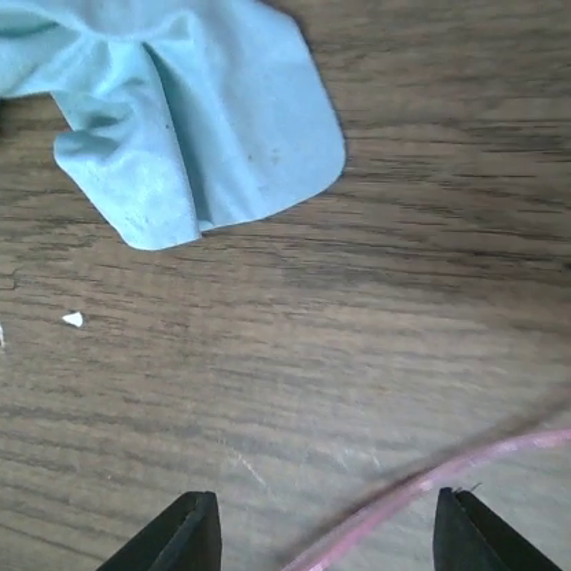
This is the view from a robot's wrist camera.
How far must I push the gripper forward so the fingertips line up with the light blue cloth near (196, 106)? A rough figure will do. 8 centimetres
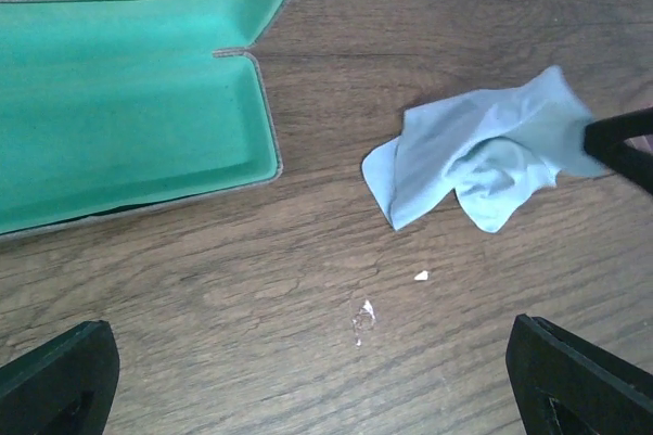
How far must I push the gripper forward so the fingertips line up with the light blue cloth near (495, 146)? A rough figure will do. 15 centimetres
